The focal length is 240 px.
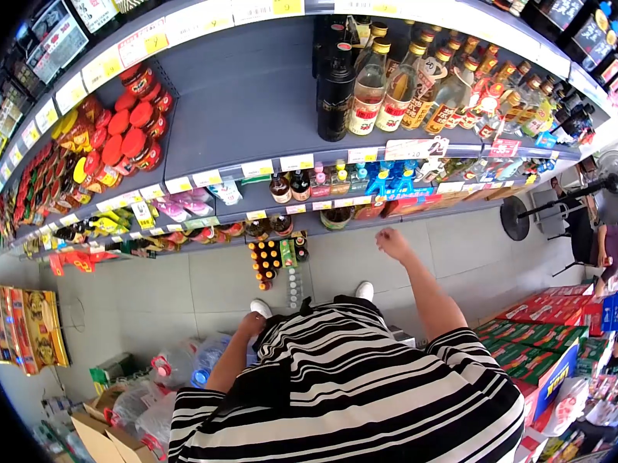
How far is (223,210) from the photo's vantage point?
89.5 centimetres

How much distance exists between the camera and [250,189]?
90.0 centimetres

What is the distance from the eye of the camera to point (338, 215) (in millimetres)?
1015

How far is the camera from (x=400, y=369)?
0.23 m

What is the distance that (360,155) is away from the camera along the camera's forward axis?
532 millimetres

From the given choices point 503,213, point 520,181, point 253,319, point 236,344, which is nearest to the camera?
point 236,344

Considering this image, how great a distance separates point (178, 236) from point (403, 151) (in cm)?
110.2

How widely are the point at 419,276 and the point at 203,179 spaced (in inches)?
21.79

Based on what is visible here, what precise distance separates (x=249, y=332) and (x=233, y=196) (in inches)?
19.22

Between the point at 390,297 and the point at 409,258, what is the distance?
3.438 ft

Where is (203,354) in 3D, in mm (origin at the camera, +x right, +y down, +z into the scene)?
(-536, 610, 985)

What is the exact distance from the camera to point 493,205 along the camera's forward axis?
1293 mm

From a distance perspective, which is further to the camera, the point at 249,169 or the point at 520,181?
the point at 520,181

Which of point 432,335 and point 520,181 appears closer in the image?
point 432,335

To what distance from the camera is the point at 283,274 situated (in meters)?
1.33

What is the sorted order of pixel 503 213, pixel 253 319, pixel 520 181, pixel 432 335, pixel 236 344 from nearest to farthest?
pixel 432 335 → pixel 236 344 → pixel 253 319 → pixel 520 181 → pixel 503 213

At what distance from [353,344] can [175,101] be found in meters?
0.78

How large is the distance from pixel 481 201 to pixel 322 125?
1379 millimetres

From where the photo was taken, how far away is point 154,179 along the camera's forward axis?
520 mm

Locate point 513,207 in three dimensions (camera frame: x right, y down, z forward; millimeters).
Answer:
(1617, -176, 1361)

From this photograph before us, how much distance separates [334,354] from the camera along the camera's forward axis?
11.68 inches

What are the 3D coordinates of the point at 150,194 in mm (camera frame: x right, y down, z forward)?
(-436, -96, 537)

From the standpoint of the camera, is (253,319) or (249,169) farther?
(253,319)
